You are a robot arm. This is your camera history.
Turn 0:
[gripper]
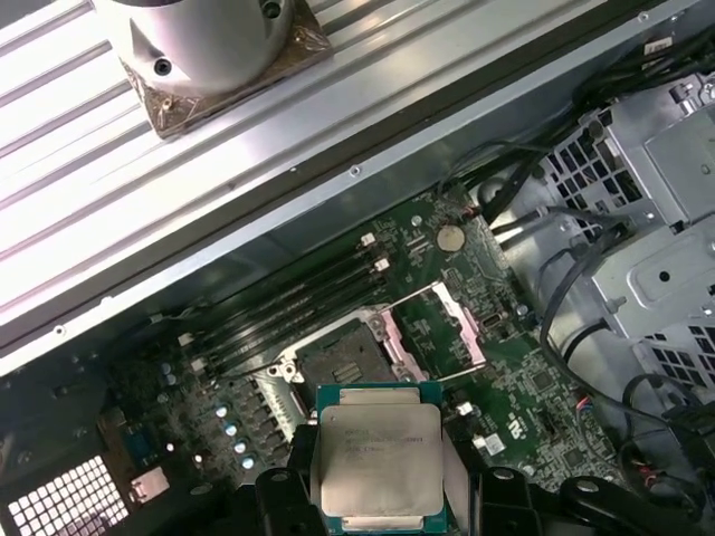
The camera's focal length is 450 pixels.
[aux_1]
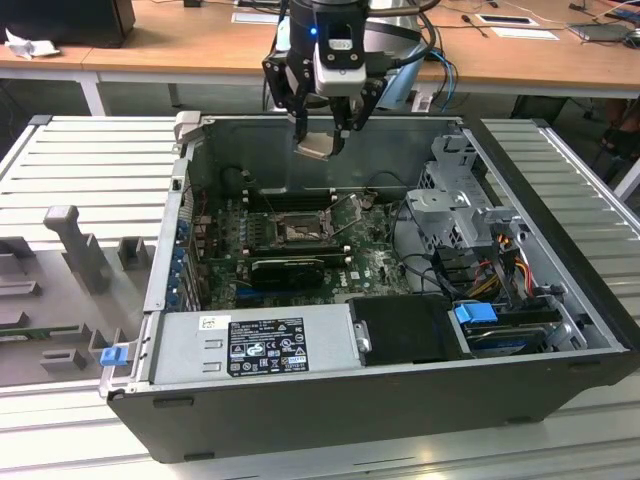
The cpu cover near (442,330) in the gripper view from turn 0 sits 0.324 m from the camera.
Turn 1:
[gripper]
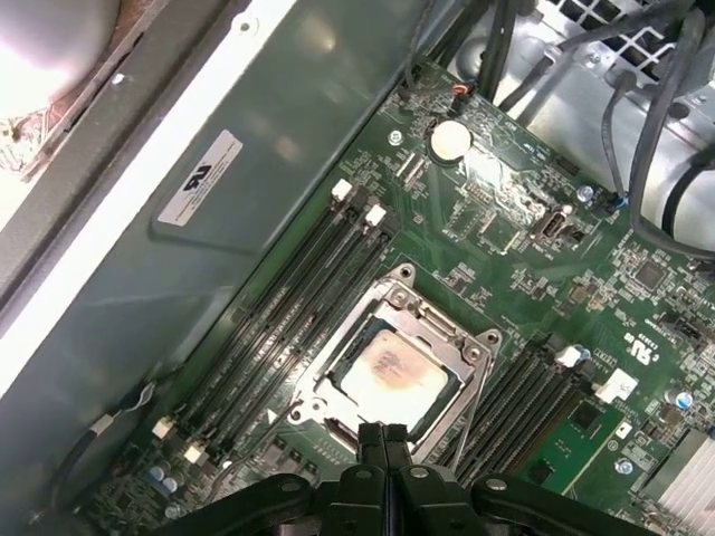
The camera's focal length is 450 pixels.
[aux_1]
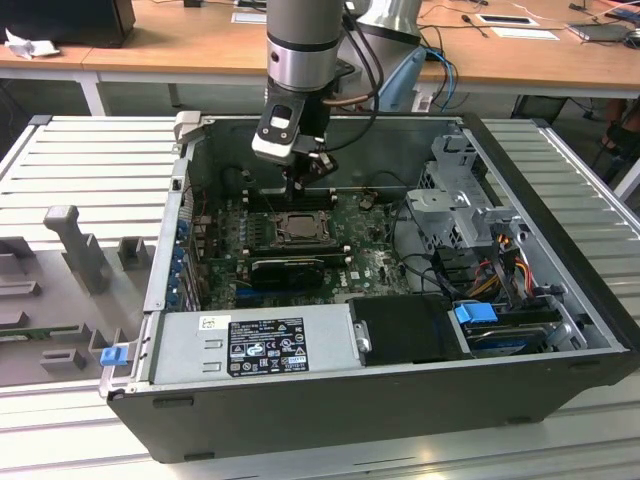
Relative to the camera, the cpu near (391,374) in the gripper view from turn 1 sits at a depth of 0.221 m.
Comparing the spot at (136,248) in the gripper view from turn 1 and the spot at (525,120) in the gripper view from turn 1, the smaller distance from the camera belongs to the spot at (136,248) in the gripper view from turn 1.
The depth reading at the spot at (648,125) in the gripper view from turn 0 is 0.250 m.
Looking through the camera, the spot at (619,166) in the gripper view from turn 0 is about 0.260 m away.
